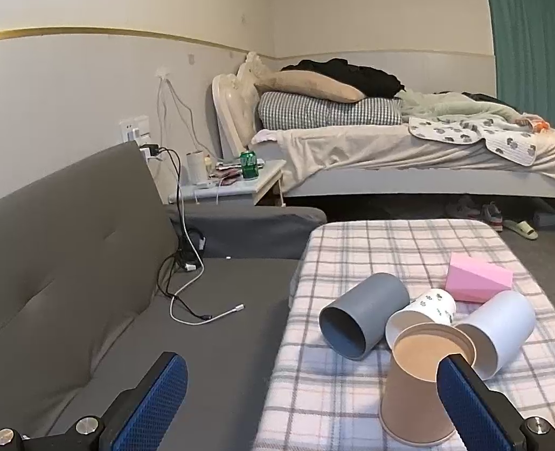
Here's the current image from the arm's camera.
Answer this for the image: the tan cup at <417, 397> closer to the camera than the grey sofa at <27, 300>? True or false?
true

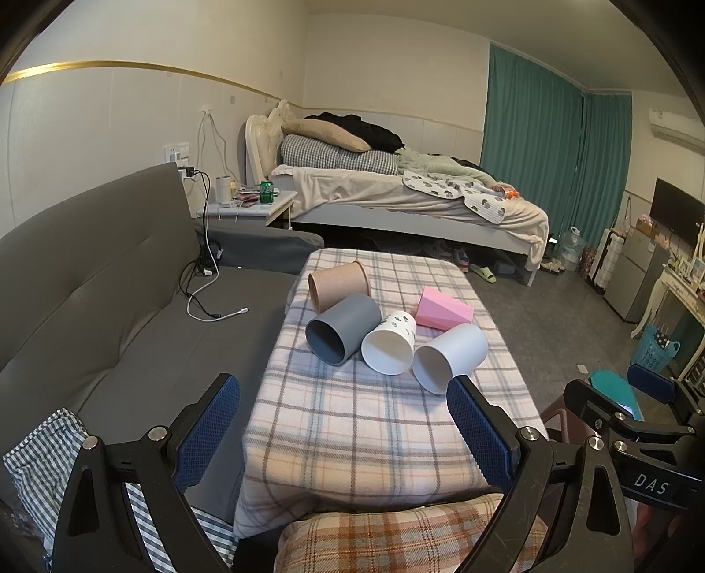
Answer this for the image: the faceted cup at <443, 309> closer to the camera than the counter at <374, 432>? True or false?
false

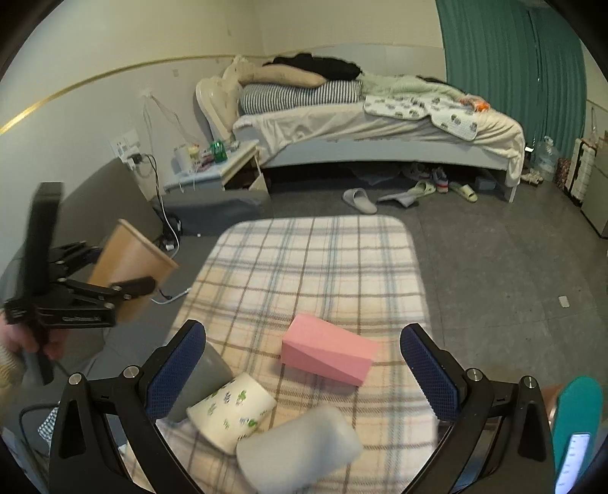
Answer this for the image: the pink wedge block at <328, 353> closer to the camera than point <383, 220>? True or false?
true

